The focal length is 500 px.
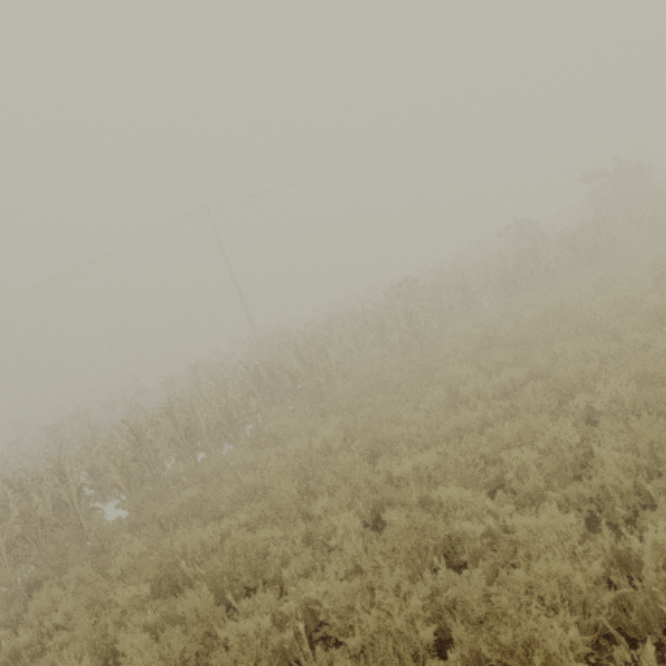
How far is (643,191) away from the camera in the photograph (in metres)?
24.5

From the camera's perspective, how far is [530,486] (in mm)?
5995

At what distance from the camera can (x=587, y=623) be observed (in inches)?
160

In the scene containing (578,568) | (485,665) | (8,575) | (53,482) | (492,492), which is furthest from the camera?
(53,482)

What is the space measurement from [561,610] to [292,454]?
6.29 metres

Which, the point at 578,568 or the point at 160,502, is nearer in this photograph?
the point at 578,568

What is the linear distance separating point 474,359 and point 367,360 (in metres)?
5.03

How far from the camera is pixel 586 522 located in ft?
18.2

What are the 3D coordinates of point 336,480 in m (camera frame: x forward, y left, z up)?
(7.46, 0.01, -2.11)

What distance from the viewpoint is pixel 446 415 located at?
29.5ft

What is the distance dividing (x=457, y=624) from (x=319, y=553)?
86.0 inches

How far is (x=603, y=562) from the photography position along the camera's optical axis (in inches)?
177

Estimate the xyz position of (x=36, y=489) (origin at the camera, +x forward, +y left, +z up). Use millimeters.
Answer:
(10628, 6574, -3450)

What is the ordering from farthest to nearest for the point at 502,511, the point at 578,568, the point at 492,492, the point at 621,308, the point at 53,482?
1. the point at 621,308
2. the point at 53,482
3. the point at 492,492
4. the point at 502,511
5. the point at 578,568

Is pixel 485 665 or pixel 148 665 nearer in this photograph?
pixel 485 665

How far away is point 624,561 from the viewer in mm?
4670

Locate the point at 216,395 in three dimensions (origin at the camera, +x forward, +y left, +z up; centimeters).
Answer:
(1376, 331, -171)

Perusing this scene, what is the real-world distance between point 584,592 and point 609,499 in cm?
187

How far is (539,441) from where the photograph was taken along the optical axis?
6689mm

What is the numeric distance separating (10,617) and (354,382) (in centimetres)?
930

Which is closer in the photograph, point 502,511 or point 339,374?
point 502,511

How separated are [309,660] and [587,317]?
30.4 feet
